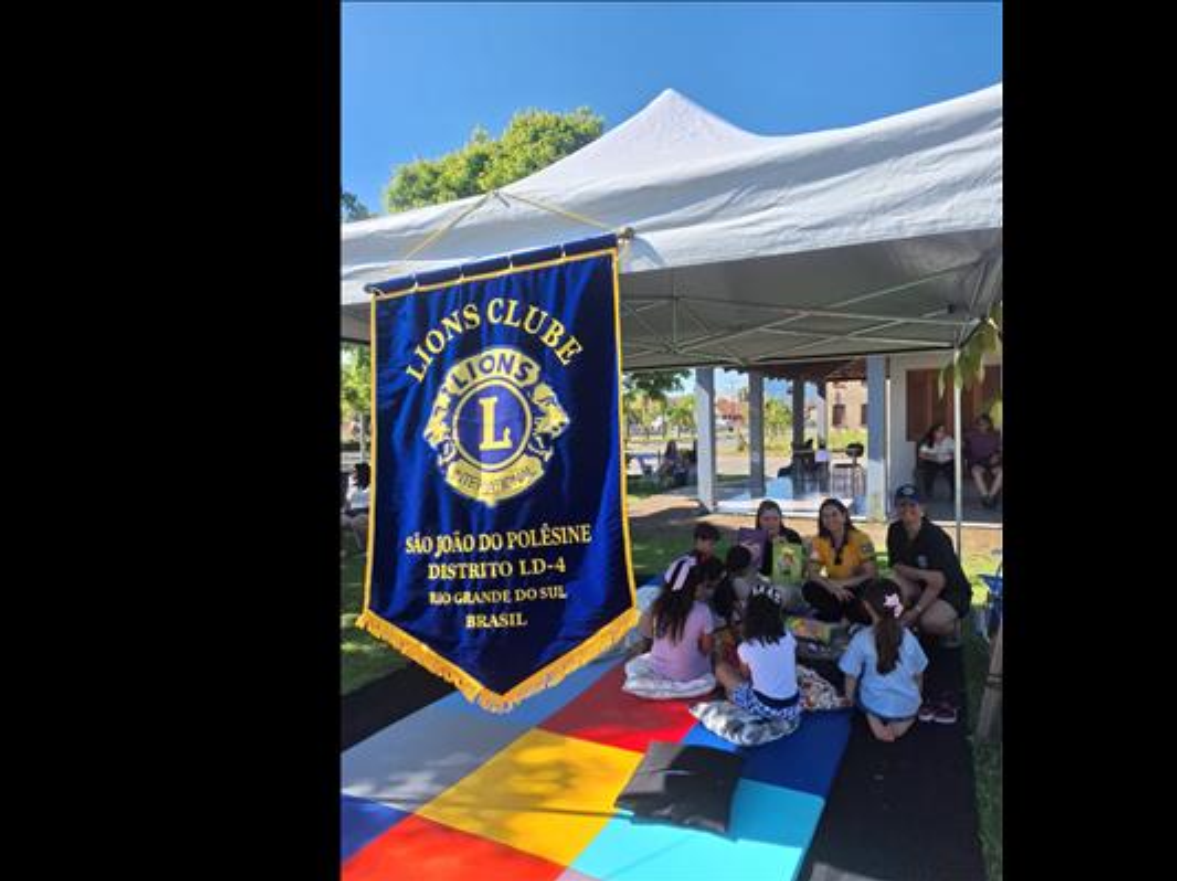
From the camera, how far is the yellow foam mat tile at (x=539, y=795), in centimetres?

272.4 cm

